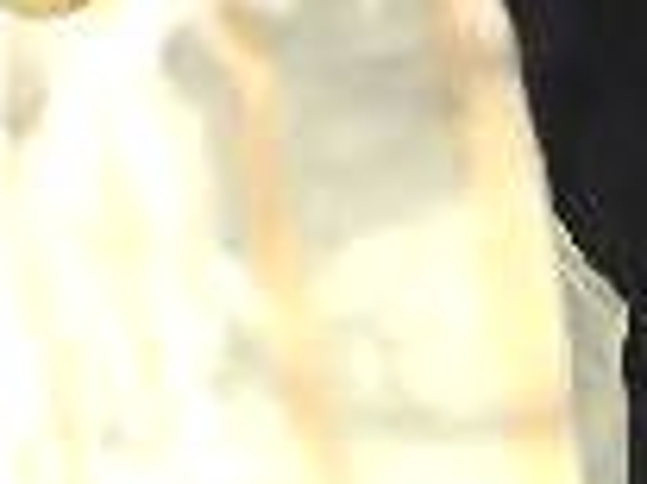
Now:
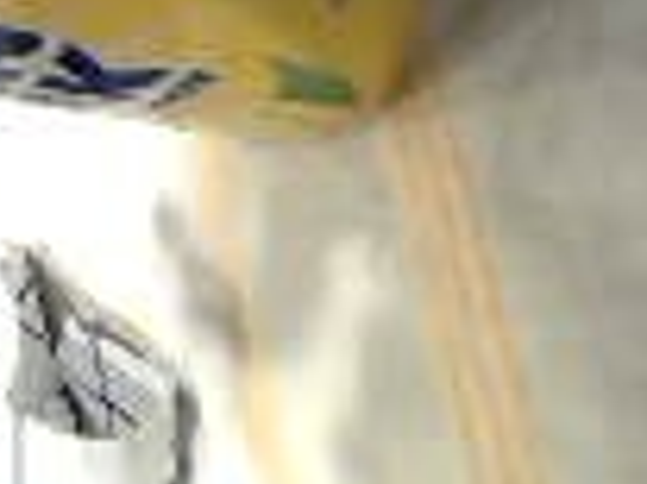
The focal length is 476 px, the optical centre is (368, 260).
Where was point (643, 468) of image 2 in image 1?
[156, 139]
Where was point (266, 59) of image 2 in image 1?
out of view
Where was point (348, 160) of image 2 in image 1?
[72, 24]
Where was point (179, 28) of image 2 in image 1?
out of view
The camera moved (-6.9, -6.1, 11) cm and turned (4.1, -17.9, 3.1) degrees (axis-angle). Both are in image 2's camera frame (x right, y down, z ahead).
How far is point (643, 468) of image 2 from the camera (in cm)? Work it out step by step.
In image 1: (156, 139)
Lens distortion: too large to triangulate
Estimated depth ≈ 6.6 cm
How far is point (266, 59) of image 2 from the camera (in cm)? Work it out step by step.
In image 1: out of view, so can't triangulate
Estimated depth ≈ 6.1 cm
